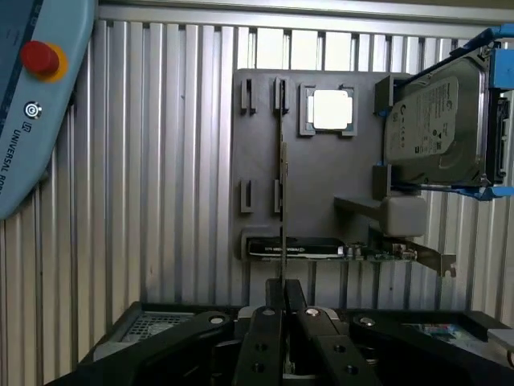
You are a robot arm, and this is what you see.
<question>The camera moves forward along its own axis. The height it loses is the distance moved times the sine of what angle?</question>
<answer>86°.</answer>
